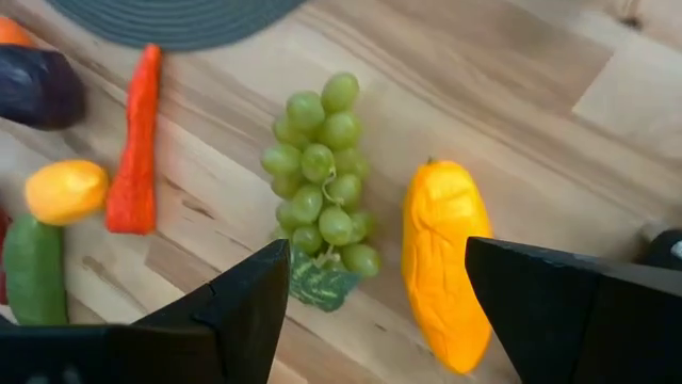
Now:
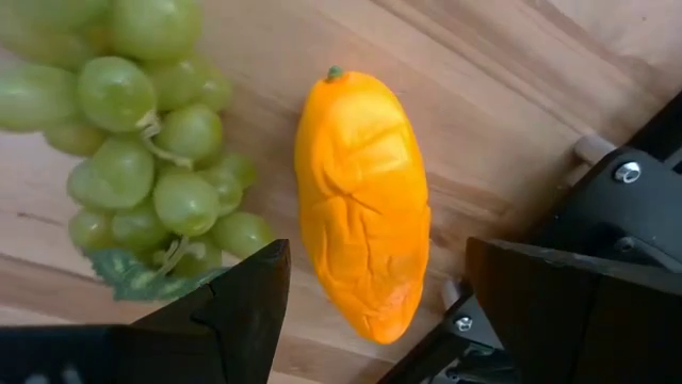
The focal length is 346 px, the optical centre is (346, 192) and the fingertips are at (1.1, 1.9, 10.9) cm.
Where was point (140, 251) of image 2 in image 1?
[307, 252]
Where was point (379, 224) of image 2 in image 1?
[452, 253]
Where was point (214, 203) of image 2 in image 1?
[350, 228]
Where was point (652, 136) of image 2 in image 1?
out of view
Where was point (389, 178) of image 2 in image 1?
[459, 221]
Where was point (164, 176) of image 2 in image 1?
[327, 209]
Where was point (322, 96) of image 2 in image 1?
[423, 172]
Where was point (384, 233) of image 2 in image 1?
[456, 259]
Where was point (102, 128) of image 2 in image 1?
[305, 177]
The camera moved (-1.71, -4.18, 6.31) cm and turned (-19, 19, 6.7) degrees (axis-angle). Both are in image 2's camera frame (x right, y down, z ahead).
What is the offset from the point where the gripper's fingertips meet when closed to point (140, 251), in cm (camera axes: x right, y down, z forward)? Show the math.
Same point in image 1: (307, 252)
Lens distortion: small
Without the rotation = (307, 252) rotated by (19, -19, -6.7) degrees = (182, 147)
Disparity in y = 147 - 251 = -104 px
Pixels from centre = 147 - 192 = -45 px
Depth = (focal length × move down - pixels from centre × move ahead) / disparity = (346 × (-4.18) - (-45) × 6.31) / (-104) = (-1446.28 - (-283.95)) / (-104) = -1162.33 / (-104) = 11.2 cm
Right of the camera = (x - centre x) × depth / focal length = (140 - 346) × 11.2 / 346 = -6.7 cm
Down from the camera = (y - centre y) × depth / focal length = (251 - 192) × 11.2 / 346 = 1.9 cm
Offset = (right, down, depth) - fingertips = (-6.7, 1.9, 11.2) - (1.1, 1.9, 10.9) = (-7.8, 0.0, 0.3) cm
Would closing now pinch that exact spot? no
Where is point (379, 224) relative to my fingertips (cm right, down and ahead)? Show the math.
Same point in image 1: (452, 253)
Lens distortion: small
Without the rotation = (452, 253) rotated by (19, -19, -6.7) degrees = (333, 131)
Disparity in y = 131 - 224 = -93 px
Pixels from centre = 131 - 192 = -61 px
Depth = (focal length × move down - pixels from centre × move ahead) / disparity = (346 × (-4.18) - (-61) × 6.31) / (-93) = (-1446.28 - (-384.91)) / (-93) = -1061.37 / (-93) = 11.4 cm
Right of the camera = (x - centre x) × depth / focal length = (379 - 346) × 11.4 / 346 = 1.1 cm
Down from the camera = (y - centre y) × depth / focal length = (224 - 192) × 11.4 / 346 = 1.1 cm
Offset = (right, down, depth) - fingertips = (1.1, 1.1, 11.4) - (1.1, 1.9, 10.9) = (0.0, -0.8, 0.5) cm
Would closing now pinch that exact spot? maybe
